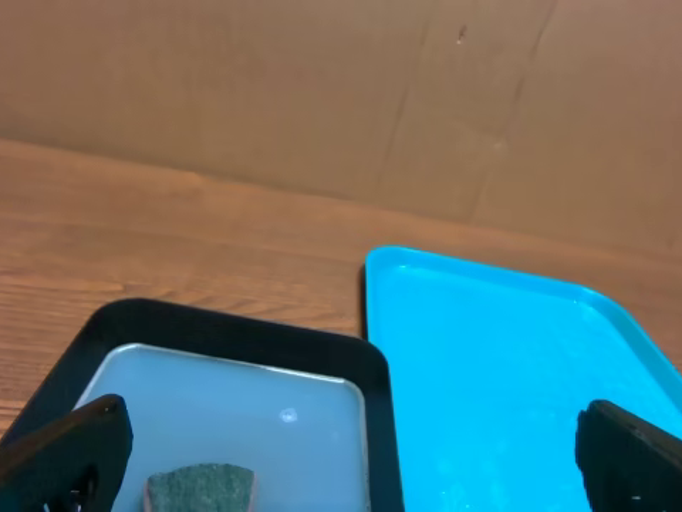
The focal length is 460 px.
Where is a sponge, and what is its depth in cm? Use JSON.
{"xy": [203, 488], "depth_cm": 21.9}
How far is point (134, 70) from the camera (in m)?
0.523
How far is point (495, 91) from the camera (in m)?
0.585
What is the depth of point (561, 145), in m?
0.633
